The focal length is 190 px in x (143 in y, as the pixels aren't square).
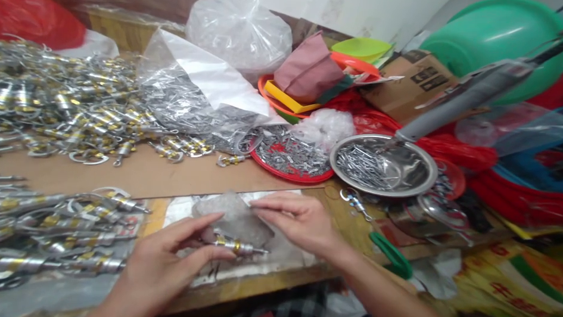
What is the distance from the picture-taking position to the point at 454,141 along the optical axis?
1.876 ft

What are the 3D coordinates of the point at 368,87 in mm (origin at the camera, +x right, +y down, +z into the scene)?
(233, -257, 501)

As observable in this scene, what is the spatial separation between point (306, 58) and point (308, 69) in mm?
32

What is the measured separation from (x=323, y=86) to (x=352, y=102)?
178 mm

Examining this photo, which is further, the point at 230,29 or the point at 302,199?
the point at 230,29

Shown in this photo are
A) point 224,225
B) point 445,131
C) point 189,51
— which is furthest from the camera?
point 445,131

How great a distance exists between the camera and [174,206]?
11.98 inches

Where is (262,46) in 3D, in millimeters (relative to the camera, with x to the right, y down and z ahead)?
(-47, -367, 417)

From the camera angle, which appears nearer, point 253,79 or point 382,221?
point 382,221

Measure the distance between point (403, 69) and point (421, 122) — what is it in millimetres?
284

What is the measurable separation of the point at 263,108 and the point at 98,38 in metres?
0.60

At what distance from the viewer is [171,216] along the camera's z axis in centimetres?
29.6

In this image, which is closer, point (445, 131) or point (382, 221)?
point (382, 221)

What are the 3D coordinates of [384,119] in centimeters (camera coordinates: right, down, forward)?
(28.5, -14.6, 53.7)

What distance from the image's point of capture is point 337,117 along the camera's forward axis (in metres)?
0.50

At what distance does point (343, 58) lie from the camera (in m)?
0.43

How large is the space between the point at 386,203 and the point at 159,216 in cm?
45.0

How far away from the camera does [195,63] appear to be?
36.6 centimetres

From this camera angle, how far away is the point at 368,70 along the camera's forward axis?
1.518 ft

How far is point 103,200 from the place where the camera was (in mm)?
242

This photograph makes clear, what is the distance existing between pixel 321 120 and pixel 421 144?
0.27 m

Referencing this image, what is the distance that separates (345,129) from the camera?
507 millimetres

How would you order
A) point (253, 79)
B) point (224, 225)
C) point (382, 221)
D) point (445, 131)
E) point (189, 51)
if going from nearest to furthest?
point (224, 225) → point (189, 51) → point (382, 221) → point (253, 79) → point (445, 131)
